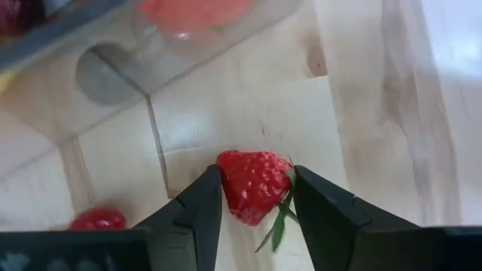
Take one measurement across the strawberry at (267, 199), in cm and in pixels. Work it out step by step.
True span ~ 2.7 cm
Edges: (227, 202), (291, 198)
Apparent span = sqrt((291 - 227)**2 + (202 - 198)**2) = 64 px
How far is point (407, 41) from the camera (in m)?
0.122
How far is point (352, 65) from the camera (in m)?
0.120
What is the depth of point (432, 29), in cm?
12.2
